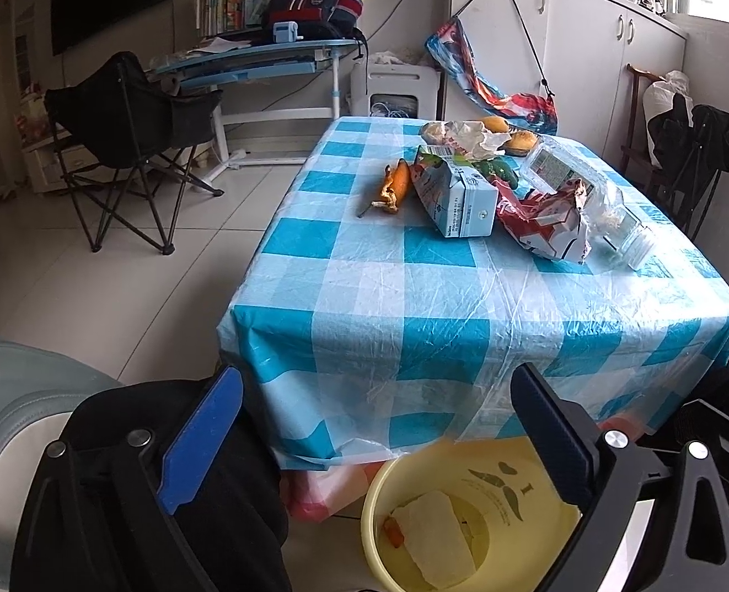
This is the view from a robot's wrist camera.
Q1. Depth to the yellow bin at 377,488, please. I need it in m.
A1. 0.278 metres

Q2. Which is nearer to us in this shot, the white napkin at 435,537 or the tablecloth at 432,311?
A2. The tablecloth

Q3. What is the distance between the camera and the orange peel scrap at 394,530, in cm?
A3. 42.8 centimetres

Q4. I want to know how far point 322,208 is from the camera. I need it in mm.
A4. 310 millimetres

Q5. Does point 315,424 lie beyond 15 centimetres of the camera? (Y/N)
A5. Y

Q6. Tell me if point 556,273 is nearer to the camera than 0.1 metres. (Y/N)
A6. N

